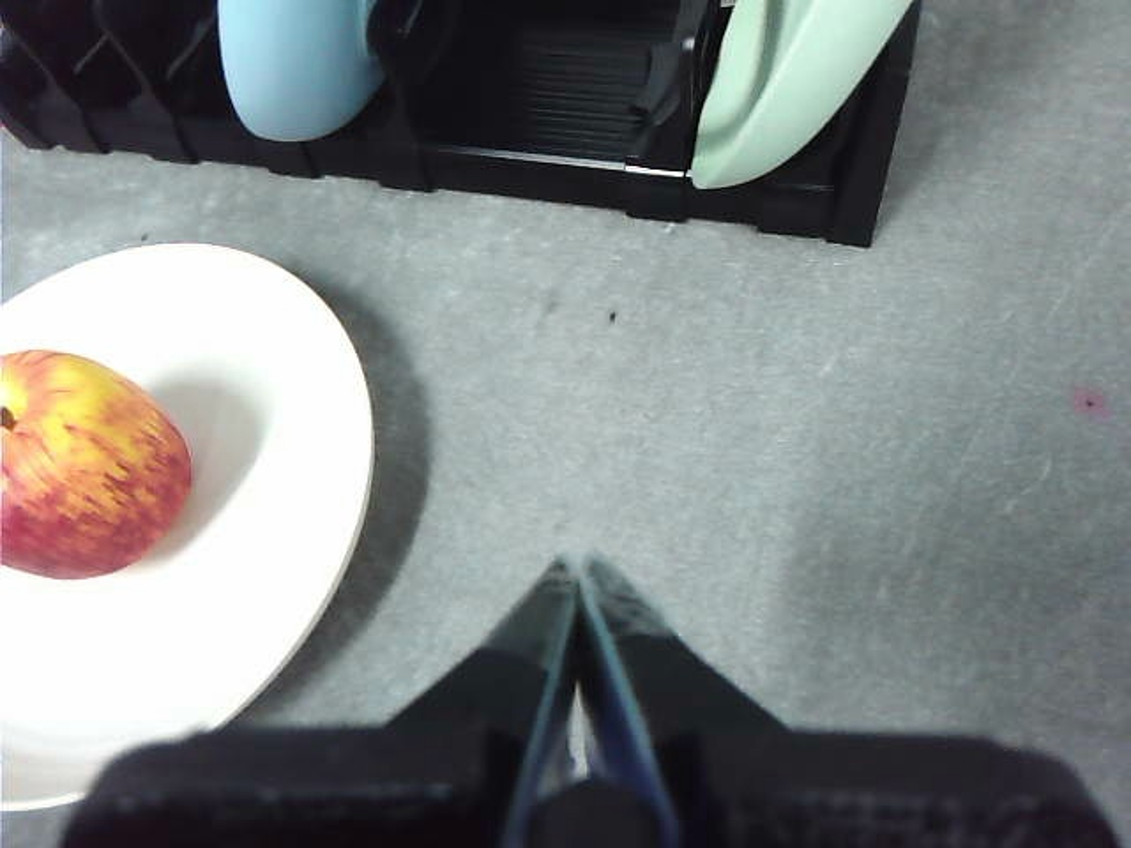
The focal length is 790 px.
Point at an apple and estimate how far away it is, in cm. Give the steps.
Position in the image: (96, 460)
Opposite edges: (95, 363), (95, 575)
Span in pixels = 575 − 363 = 212 px
True span ≈ 6.8 cm
Distance = focal length × true span ÷ span in pixels = 790 × 6.8 ÷ 212 = 25.3 cm
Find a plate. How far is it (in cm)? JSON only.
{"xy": [151, 652], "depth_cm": 26.7}
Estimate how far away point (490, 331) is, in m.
0.306
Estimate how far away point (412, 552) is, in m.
0.274
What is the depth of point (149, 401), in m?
0.271
